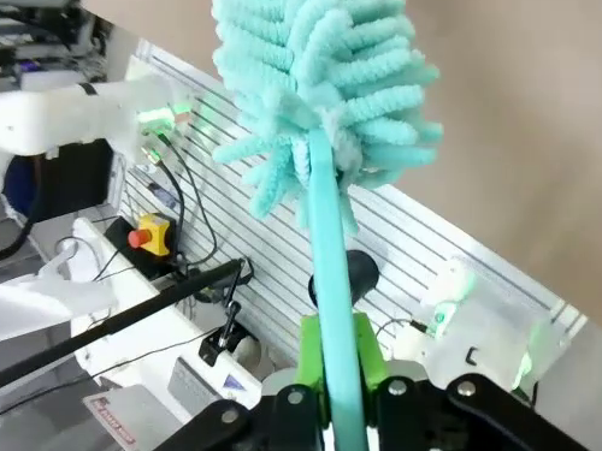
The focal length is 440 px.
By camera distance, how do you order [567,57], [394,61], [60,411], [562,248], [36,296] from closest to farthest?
1. [394,61]
2. [567,57]
3. [562,248]
4. [36,296]
5. [60,411]

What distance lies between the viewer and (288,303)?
846 mm

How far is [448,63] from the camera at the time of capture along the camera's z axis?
1.456 ft

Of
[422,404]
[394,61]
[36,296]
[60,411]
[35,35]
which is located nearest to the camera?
[422,404]

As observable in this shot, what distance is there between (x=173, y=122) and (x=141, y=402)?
0.690m

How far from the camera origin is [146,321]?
96.1 centimetres

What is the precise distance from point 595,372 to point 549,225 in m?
1.156

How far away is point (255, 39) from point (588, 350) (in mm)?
1494

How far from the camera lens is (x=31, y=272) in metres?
3.263

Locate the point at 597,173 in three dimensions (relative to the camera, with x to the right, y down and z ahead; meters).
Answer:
(0.314, -0.053, 0.384)

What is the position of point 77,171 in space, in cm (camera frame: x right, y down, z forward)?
(-121.2, -28.2, 213.2)

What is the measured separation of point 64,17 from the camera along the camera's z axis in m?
1.940

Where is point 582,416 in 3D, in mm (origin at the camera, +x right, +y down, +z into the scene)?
(998, 706, 1229)

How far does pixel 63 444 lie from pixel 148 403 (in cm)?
187.2

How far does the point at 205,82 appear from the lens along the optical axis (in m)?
0.834

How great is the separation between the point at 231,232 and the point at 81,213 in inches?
89.28

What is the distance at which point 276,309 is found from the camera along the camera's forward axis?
2.849 ft

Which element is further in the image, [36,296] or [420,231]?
[36,296]

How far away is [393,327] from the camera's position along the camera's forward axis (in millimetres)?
730

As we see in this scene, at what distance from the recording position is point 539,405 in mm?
1314

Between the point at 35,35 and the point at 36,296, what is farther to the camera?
the point at 35,35

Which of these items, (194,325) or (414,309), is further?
(194,325)

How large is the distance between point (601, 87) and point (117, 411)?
3.625ft
